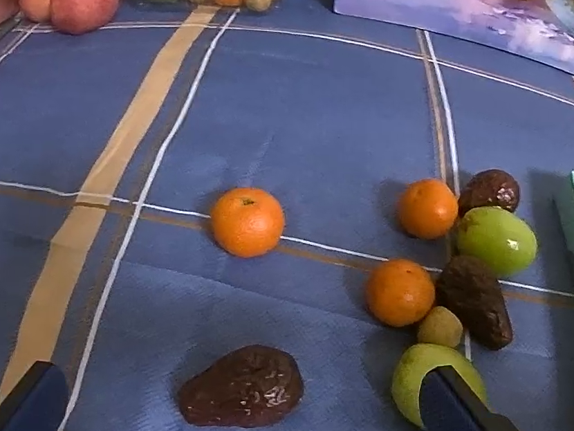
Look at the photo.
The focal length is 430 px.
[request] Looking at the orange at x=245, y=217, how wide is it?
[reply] 3.8 centimeters.
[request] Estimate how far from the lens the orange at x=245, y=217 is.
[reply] 21.4 centimeters.
